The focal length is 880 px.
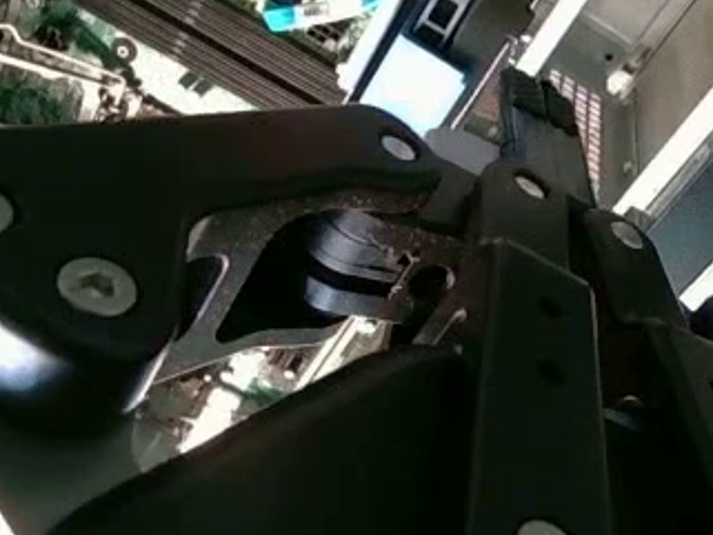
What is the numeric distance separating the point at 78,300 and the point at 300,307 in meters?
0.04

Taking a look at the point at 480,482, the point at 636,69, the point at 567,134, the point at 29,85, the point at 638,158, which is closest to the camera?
the point at 480,482

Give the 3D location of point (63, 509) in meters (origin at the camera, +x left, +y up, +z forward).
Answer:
(0.023, -0.019, 0.073)

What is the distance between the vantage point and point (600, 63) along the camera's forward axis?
361mm

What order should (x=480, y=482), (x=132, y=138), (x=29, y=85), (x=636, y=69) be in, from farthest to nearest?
(x=29, y=85), (x=636, y=69), (x=132, y=138), (x=480, y=482)

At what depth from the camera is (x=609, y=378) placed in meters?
0.11

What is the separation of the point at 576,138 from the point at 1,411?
10.5cm

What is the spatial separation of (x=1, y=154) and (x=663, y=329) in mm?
73

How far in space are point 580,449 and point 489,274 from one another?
2.5cm

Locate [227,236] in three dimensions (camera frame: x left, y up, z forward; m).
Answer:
(0.014, 0.003, 0.097)

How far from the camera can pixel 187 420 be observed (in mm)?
488

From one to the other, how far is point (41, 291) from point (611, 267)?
0.07 meters

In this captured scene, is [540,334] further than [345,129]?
No

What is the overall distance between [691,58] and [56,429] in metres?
0.28

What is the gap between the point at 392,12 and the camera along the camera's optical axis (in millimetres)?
221

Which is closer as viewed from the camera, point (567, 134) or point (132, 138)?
point (132, 138)

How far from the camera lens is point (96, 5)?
0.38 m

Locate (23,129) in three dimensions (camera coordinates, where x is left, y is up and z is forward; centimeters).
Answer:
(3.1, 1.3, 8.6)

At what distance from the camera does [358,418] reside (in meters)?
0.08

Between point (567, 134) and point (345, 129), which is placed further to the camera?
point (567, 134)

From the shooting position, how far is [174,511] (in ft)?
0.22

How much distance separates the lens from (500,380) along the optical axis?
8.1cm

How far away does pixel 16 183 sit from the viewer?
8.3cm
